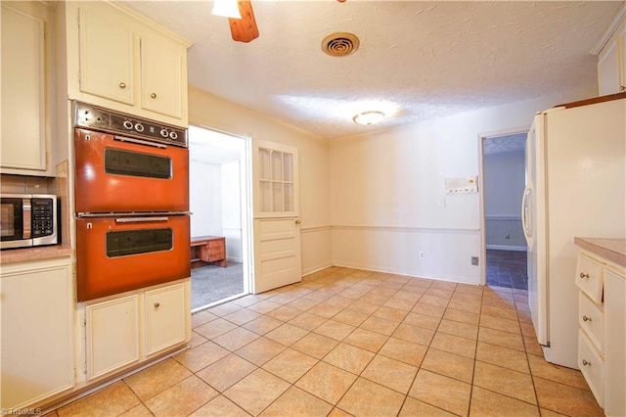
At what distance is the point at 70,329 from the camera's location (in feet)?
4.70

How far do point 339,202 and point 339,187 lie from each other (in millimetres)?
278

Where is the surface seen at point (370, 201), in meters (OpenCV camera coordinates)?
(1.01, -0.13, 4.37)

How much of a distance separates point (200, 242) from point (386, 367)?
13.1 ft

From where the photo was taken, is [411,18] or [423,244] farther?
[423,244]

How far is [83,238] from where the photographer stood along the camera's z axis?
4.80 feet

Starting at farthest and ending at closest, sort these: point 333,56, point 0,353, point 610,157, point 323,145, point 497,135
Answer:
1. point 323,145
2. point 497,135
3. point 333,56
4. point 610,157
5. point 0,353

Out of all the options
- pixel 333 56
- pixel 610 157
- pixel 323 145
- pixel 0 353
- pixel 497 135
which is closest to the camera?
pixel 0 353

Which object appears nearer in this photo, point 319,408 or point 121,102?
point 319,408

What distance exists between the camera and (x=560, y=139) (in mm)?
1659

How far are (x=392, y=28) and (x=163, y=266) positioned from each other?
2.42 m

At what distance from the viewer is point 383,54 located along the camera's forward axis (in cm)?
213

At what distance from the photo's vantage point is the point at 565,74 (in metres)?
2.49

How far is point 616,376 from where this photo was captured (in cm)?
113

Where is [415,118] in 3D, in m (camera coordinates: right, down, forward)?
(1.51, -1.33, 3.68)

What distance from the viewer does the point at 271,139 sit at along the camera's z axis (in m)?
3.63

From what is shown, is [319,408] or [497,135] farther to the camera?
[497,135]

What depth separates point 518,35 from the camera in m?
1.92

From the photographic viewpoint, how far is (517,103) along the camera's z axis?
3.14 m

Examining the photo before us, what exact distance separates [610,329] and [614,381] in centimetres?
23

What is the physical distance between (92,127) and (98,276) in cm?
91

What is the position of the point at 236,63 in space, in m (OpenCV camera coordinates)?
(-0.69, -1.31, 2.24)

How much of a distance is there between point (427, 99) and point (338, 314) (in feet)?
8.90
